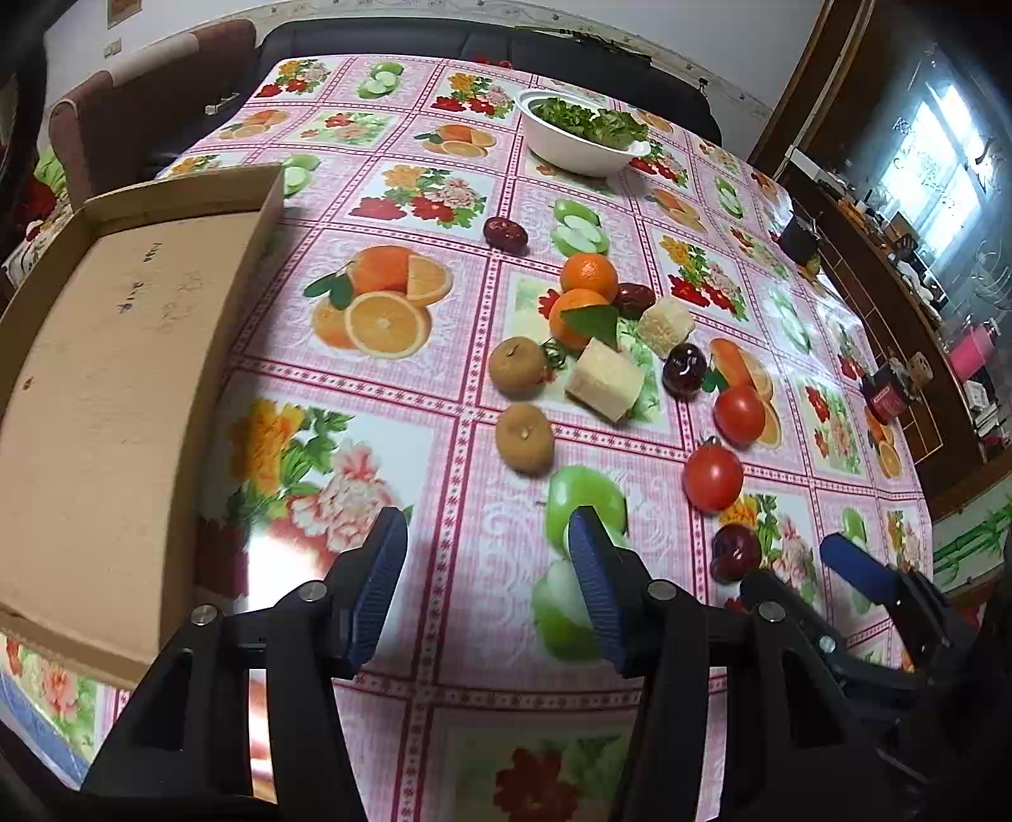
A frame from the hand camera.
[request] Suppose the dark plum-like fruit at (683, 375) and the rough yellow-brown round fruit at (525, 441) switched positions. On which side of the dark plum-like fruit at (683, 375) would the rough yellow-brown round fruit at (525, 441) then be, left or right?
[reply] Right.
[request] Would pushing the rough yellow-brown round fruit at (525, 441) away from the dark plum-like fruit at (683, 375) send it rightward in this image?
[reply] No.
